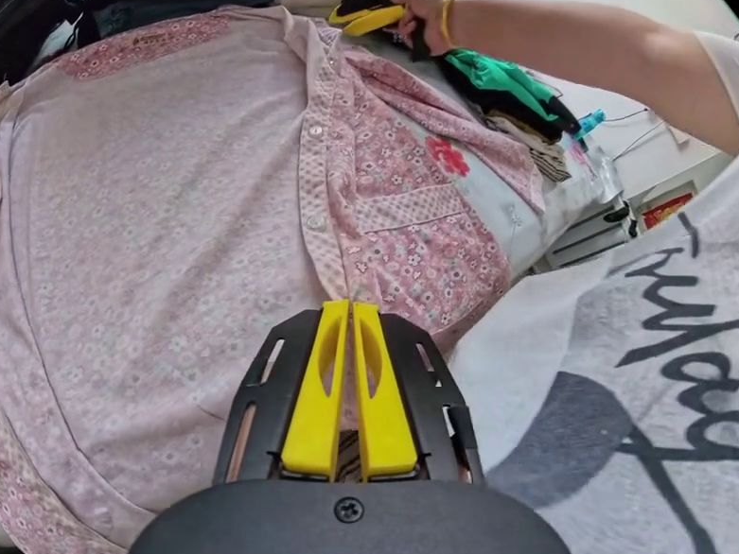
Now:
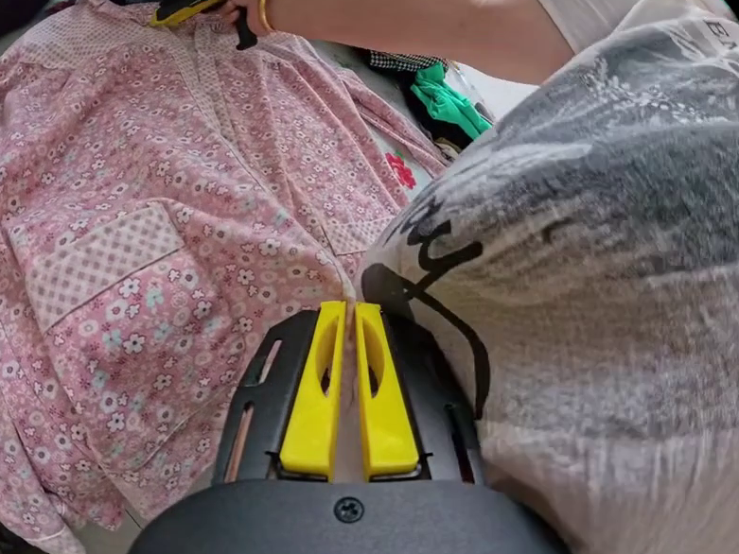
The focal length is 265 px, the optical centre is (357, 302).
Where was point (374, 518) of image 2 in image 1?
on the gripper
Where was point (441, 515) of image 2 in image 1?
on the gripper
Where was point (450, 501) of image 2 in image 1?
on the gripper
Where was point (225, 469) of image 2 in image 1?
on the gripper
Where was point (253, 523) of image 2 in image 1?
on the gripper
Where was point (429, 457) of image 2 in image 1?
on the gripper
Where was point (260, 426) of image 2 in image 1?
on the gripper
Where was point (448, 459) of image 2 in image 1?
on the gripper
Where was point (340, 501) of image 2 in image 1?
on the gripper
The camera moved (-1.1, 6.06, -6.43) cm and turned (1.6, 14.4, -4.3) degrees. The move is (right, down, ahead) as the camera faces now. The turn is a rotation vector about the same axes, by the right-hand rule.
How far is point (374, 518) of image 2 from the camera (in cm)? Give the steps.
Match in image 1: it moves with the camera, so can't triangulate
Depth ~ 4.4 cm
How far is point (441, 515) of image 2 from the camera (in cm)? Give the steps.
Match in image 1: it moves with the camera, so can't triangulate
Depth ~ 4.4 cm
